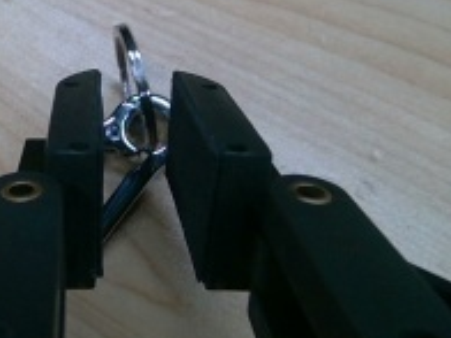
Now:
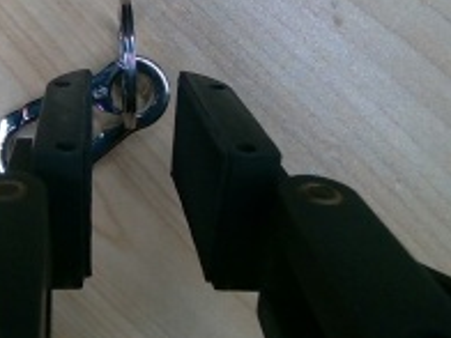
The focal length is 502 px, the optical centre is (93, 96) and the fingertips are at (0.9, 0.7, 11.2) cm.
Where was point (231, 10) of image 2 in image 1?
[220, 50]
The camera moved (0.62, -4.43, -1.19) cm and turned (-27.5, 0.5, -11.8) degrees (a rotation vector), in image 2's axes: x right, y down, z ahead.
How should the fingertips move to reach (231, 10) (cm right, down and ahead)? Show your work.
In image 1: (220, 50)
Lens distortion: small
Without the rotation = (220, 50) rotated by (27.5, -0.5, 11.8) degrees = (272, -190)
Parallax in y = -190 - 10 = -200 px
Pixels from centre = -190 - 96 = -286 px
Depth = (focal length * move down - pixels from centre * move ahead) / parallax = (502 * (-4.43) - (-286) * (-1.19)) / (-200) = (-2223.86 - 340.34) / (-200) = -2564.2 / (-200) = 12.8 cm
Right of the camera = (x - centre x) * depth / focal length = (231 - 93) * 12.8 / 502 = 3.5 cm
Down from the camera = (y - centre y) * depth / focal length = (10 - 96) * 12.8 / 502 = -2.2 cm
From the fingertips = (right, down, depth) - fingertips = (3.5, -2.2, 12.8) - (0.9, 0.7, 11.2) = (2.6, -2.9, 1.6) cm
Would the fingertips close on that exact spot? no
